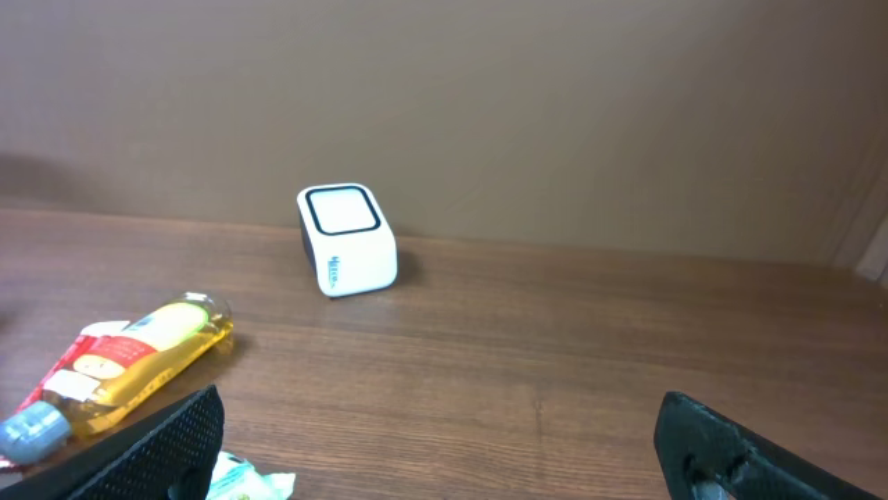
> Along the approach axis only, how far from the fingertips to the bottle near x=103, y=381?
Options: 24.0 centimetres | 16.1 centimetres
16.1 centimetres
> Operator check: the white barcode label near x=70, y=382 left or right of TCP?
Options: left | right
left
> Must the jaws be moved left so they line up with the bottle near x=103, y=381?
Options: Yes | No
Yes
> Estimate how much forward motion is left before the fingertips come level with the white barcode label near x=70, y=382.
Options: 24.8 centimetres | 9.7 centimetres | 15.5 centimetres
15.5 centimetres
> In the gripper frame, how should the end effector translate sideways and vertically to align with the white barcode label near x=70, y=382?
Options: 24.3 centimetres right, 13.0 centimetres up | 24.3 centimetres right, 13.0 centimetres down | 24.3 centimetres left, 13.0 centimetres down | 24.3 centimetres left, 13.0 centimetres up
24.3 centimetres left, 13.0 centimetres down
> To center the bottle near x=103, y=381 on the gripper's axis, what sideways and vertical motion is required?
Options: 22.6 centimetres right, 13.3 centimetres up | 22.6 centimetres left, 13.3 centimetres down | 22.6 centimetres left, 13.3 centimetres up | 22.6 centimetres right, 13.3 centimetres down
22.6 centimetres left, 13.3 centimetres down
